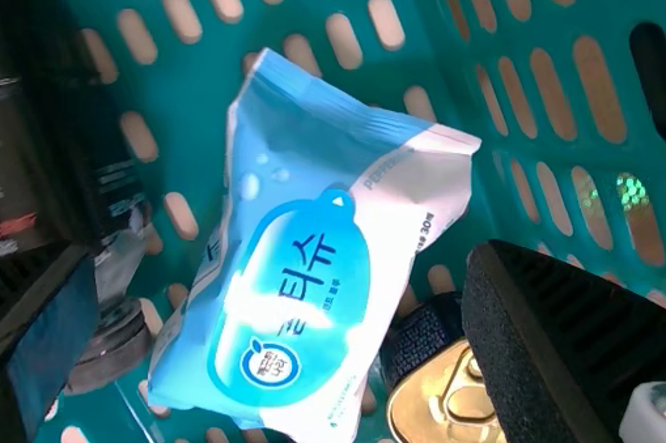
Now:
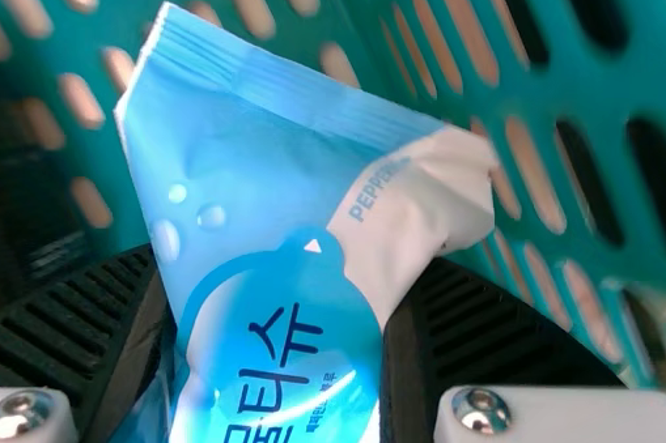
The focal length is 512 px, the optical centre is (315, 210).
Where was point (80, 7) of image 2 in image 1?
out of view
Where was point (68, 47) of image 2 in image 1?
out of view
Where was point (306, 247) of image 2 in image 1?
moved
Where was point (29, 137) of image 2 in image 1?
[93, 65]
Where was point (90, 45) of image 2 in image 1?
out of view
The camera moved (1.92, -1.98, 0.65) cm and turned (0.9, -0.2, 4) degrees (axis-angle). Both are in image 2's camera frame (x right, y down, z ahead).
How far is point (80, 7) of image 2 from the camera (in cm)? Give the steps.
Match in image 1: out of view, so can't triangulate
Estimated depth ≈ 18.5 cm
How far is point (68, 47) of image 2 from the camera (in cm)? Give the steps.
Match in image 1: out of view, so can't triangulate
Estimated depth ≈ 18.8 cm
